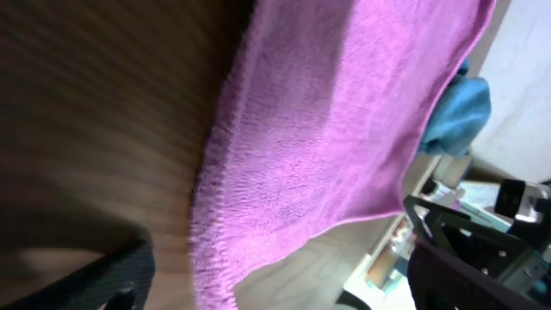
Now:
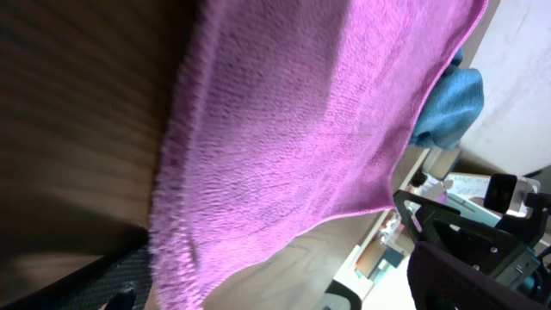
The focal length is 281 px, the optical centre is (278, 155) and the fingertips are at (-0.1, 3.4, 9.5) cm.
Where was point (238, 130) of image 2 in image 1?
[266, 136]
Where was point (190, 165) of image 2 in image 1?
[228, 165]
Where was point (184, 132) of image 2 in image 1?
[226, 136]
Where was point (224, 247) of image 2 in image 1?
[248, 243]
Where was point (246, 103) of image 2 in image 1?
[273, 113]
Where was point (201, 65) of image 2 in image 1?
[242, 81]
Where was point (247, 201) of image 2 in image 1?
[269, 200]
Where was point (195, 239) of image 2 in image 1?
[223, 233]
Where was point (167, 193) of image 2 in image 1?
[208, 188]
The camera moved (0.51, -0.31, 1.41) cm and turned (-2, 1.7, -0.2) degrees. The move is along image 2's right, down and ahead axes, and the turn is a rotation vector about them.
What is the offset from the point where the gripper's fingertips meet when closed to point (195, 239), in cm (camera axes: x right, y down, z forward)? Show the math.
In image 1: (223, 233)
Lens distortion: small
With the camera's turn undone = (223, 233) rotated by (2, -1.7, 0.2) degrees = (215, 223)
Parallax in x = 215 - 195 = 20 px
Pixels from centre = 215 - 278 = -63 px
Depth = (focal length * move right - pixels from centre * move ahead) / parallax = (281 * 0.51 - (-63) * 1.41) / 20 = (143.31 - (-88.83)) / 20 = 232.14 / 20 = 11.6 cm
Right of the camera = (x - centre x) * depth / focal length = (195 - 278) * 11.6 / 281 = -3.4 cm
Down from the camera = (y - centre y) * depth / focal length = (239 - 155) * 11.6 / 281 = 3.5 cm
Offset = (right, down, depth) - fingertips = (-3.4, 3.5, 11.6) - (-0.1, 3.4, 9.5) = (-3.3, 0.1, 2.1) cm
Between the fingers? no
